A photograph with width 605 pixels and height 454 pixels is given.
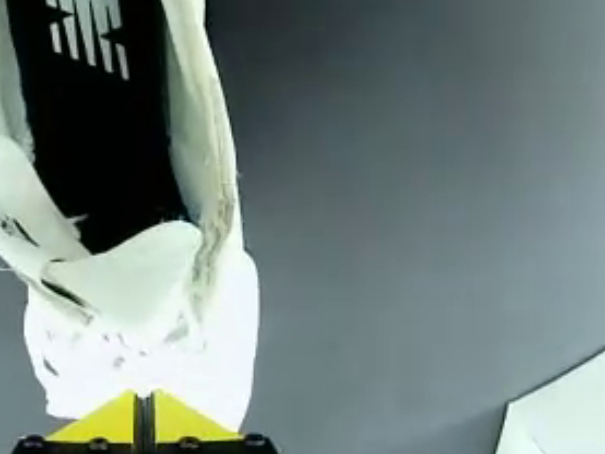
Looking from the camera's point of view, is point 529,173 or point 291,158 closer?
point 291,158

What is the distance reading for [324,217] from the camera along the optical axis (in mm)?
244

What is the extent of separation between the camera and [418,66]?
0.232 metres

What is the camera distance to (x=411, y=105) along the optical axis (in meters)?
0.238

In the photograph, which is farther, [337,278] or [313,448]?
[313,448]

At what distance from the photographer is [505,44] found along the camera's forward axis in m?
0.242

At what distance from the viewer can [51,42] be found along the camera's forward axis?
0.496 feet

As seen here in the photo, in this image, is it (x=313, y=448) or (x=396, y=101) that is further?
(x=313, y=448)

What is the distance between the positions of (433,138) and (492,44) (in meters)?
0.069

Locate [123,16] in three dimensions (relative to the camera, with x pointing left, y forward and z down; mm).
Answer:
(66, 158, -84)

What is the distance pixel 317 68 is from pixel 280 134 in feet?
0.124

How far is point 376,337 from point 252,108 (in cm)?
15.4

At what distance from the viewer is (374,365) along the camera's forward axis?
285 mm

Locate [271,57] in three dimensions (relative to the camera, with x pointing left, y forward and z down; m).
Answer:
(0.011, 0.212, -0.081)

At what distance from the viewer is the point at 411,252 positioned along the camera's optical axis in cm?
26.4

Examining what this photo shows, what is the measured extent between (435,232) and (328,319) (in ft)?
0.262

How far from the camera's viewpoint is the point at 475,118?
0.820ft
